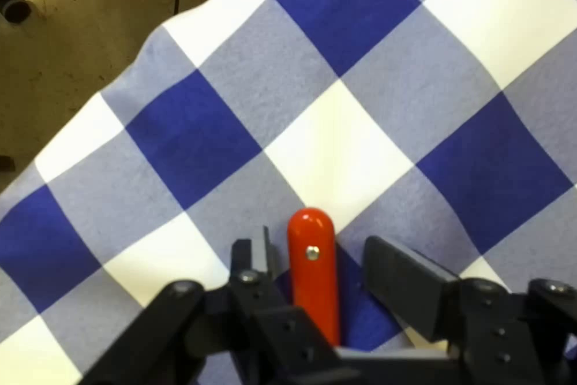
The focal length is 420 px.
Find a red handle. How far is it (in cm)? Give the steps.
Pixel: (311, 231)
Endpoints: (291, 278), (336, 275)
Size in pixels = √((336 - 291)² + (278 - 275)²) = 45 px
True size ≈ 1.6 cm
Depth = focal length · true size / size in pixels = 420 · 1.6 / 45 = 14.9 cm
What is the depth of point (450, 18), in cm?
15.5
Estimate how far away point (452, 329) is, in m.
0.10
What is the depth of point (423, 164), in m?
0.16
